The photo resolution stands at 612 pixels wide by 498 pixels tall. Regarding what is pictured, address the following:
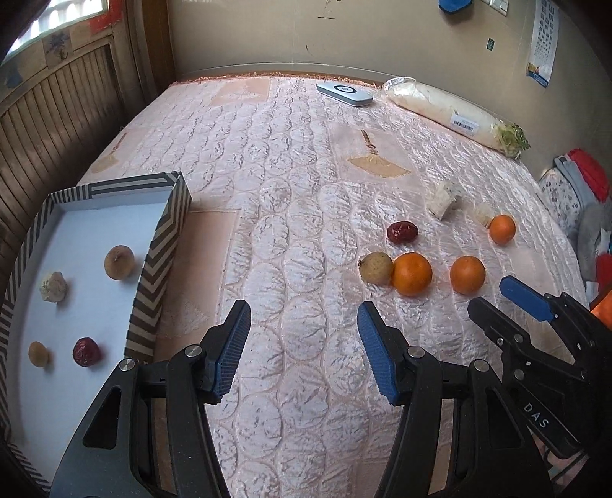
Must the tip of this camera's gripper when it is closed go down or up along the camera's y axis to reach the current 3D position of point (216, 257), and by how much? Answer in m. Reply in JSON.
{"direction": "up", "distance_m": 0.029}

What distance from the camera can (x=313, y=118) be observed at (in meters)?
0.30

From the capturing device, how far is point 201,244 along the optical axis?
177 mm

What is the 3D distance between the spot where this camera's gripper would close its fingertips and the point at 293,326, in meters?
0.02

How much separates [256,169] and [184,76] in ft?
2.11

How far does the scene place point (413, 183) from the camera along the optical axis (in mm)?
238

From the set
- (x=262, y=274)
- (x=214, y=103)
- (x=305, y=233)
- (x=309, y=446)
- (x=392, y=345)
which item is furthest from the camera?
(x=214, y=103)

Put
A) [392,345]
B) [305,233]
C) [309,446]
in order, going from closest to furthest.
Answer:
[392,345]
[309,446]
[305,233]

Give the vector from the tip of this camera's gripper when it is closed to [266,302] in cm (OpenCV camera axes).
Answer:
(-2.4, 0.0, 2.6)

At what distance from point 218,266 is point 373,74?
0.72 metres

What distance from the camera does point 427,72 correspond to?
513 mm

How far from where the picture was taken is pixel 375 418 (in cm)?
11.6

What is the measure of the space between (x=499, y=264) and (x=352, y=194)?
0.18m

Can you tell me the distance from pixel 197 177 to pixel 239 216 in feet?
0.25

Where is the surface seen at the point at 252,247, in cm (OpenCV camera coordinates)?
(-3.9, -0.2, 17.9)

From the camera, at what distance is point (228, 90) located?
0.36 meters

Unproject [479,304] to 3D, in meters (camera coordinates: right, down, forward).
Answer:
(0.120, 0.037, 0.124)

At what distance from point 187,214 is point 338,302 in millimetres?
147

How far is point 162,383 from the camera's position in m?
0.06

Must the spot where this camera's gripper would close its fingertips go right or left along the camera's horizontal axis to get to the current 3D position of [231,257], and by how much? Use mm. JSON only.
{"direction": "left", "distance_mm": 54}

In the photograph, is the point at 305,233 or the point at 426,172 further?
the point at 426,172

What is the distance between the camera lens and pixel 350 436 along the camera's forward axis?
0.11 metres

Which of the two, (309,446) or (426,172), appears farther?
(426,172)

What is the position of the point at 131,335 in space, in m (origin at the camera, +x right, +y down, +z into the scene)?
(-0.098, 0.048, 0.102)

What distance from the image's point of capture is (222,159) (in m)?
0.24

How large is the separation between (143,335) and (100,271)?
9.6 centimetres

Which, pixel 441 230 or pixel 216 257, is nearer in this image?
pixel 216 257
